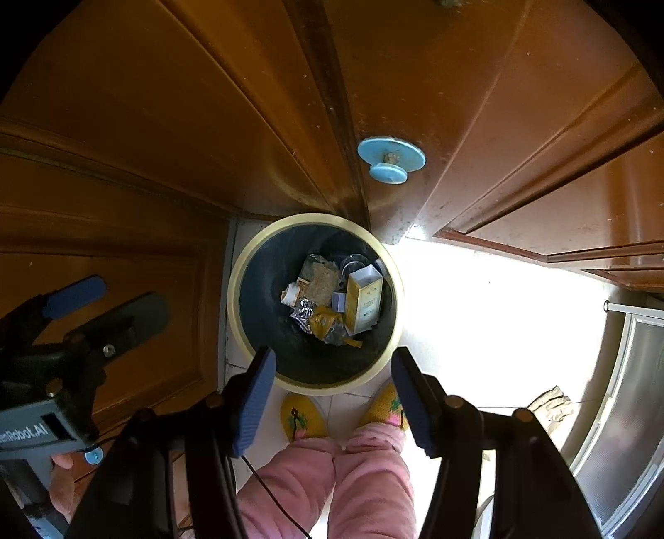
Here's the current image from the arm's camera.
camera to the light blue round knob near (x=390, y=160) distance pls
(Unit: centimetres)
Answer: Approx. 11.7 centimetres
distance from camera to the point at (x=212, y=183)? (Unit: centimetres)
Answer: Approx. 26.7 centimetres
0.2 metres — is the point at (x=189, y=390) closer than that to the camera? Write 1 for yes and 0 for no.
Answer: 0
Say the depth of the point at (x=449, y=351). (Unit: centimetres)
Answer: Approx. 50.7 centimetres
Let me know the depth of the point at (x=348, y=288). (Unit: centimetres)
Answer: Approx. 42.1 centimetres
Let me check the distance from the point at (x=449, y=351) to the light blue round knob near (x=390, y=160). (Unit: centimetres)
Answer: Approx. 49.8 centimetres
